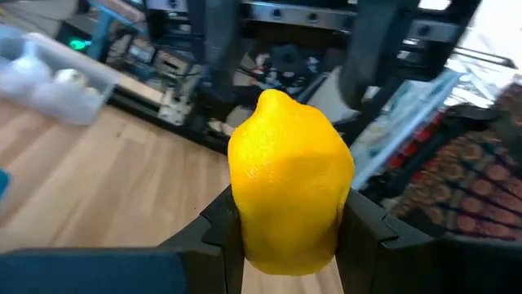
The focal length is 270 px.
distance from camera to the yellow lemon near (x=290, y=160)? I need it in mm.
75mm.
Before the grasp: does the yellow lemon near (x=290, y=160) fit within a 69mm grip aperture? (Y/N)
Y.
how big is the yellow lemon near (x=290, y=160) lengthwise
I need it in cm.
6.0cm.
